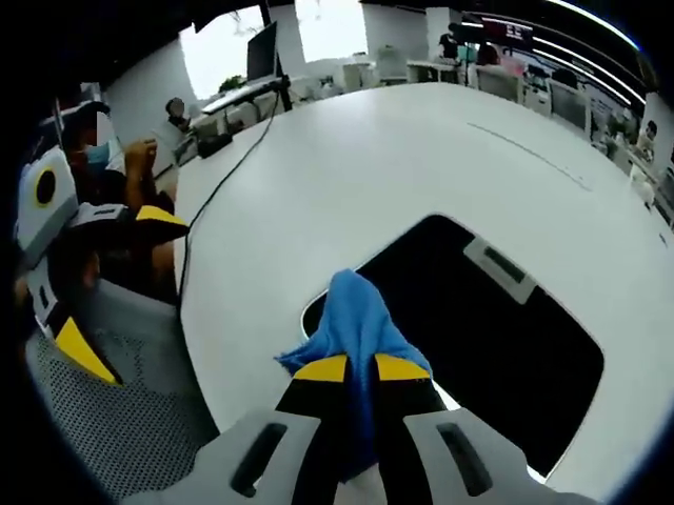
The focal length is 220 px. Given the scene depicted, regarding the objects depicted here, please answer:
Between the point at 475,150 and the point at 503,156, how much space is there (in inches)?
2.06

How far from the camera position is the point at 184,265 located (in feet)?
0.645

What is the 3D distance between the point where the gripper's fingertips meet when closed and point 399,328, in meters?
0.024

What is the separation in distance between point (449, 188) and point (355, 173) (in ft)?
0.369

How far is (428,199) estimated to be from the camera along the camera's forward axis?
21.4 cm

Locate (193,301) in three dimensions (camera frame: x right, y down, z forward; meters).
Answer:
(-0.150, 0.041, 0.173)

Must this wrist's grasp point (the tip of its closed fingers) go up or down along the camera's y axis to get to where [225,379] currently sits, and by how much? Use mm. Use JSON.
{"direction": "down", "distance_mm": 33}

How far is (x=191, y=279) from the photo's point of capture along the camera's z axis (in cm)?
19.0

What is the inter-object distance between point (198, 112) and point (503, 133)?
2.573 meters

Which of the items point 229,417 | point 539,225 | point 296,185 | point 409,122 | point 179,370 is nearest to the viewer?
point 229,417

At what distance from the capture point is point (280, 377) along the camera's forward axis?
12.8cm

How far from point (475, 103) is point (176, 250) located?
82.2 cm

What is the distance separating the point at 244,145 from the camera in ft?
1.328

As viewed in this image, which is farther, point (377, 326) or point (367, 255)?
point (367, 255)

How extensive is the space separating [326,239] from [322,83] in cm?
508.2

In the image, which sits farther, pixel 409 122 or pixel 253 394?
pixel 409 122

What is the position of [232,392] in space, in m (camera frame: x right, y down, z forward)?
(-0.083, 0.095, 0.121)

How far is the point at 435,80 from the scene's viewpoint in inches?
105.49

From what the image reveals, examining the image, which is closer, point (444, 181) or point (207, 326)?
point (207, 326)

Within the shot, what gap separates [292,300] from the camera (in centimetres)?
16.3

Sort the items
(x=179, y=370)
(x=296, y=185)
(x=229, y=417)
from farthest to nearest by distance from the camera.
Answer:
(x=296, y=185)
(x=179, y=370)
(x=229, y=417)

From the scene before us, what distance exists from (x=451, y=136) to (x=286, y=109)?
732 mm

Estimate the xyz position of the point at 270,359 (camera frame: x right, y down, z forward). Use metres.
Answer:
(-0.055, 0.069, 0.136)

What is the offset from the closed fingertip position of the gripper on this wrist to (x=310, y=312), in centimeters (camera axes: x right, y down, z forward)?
(-3.9, -1.8, 2.1)

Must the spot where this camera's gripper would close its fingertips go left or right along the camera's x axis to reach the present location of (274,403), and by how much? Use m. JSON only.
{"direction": "left", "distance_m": 0.060}

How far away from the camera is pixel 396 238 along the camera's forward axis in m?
0.180

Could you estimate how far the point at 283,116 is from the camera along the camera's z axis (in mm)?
513
